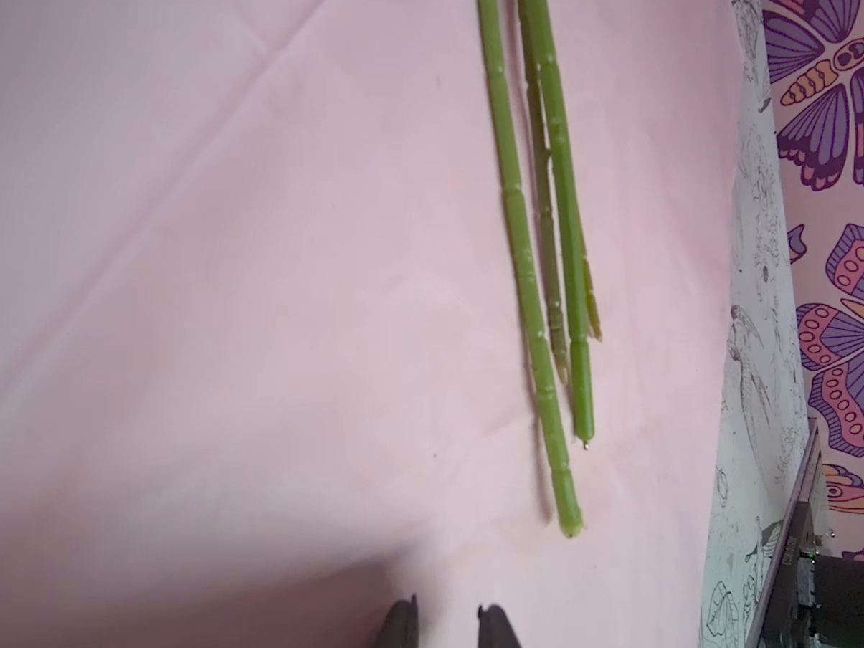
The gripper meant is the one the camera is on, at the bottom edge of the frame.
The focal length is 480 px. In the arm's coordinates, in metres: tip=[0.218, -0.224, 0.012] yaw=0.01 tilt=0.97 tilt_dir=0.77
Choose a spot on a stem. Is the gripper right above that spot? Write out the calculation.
Stem: at (511, 183)
Going straight down, the gripper lands at: (415, 627)
Gap right in the picture ~ 0.031 m
Gap up in the picture ~ 0.100 m
Picture right, in the arm's axes = (cos(yaw), sin(yaw)) = (cos(0.01), sin(0.01)) = (1.000, 0.010)
Picture up, in the arm's axes = (-sin(yaw), cos(yaw)) = (-0.010, 1.000)
Move = gap right * picture right + gap up * picture up = 0.031 * (1.000, 0.010) + 0.100 * (-0.010, 1.000) = (0.030, 0.100) m
Target = tip + move = (0.218, -0.224) + (0.030, 0.100) = (0.248, -0.124) m
Distance to move = sqrt(0.030**2 + 0.100**2) = 0.104 m
Lined up (within 0.02 m)? 0.104 >= 0.02, so no
